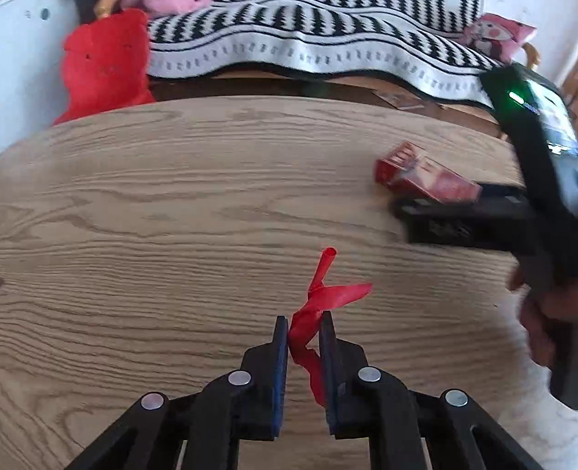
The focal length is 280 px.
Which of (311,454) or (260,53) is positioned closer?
(311,454)

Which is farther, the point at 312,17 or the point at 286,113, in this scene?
the point at 312,17

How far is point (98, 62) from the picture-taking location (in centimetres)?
63.0

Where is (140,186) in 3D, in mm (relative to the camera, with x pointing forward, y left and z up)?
(220, 129, 44)

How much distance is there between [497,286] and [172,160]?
0.301 m

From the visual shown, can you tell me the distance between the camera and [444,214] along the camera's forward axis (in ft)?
0.442

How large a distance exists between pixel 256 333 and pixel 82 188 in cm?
22.0

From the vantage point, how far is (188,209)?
8.06 inches

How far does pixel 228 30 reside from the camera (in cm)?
66.6

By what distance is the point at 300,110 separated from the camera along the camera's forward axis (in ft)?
1.007

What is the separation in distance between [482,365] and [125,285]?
9.60 inches

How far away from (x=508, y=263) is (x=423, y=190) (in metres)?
0.105

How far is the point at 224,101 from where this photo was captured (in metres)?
0.315

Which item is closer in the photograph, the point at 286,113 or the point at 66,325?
the point at 66,325

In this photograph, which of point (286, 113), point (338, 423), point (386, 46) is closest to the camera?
point (338, 423)

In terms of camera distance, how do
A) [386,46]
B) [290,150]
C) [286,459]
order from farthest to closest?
[386,46], [290,150], [286,459]

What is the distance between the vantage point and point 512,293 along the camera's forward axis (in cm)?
17.3

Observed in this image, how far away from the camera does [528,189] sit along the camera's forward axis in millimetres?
101

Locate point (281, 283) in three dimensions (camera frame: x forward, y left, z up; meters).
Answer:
(0.171, 0.005, -0.029)

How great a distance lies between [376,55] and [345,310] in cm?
83.4

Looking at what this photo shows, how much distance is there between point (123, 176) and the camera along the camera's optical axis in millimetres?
227

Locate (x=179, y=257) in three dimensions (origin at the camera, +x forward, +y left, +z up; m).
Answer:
(0.179, 0.073, -0.014)

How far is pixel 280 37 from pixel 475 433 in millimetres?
886
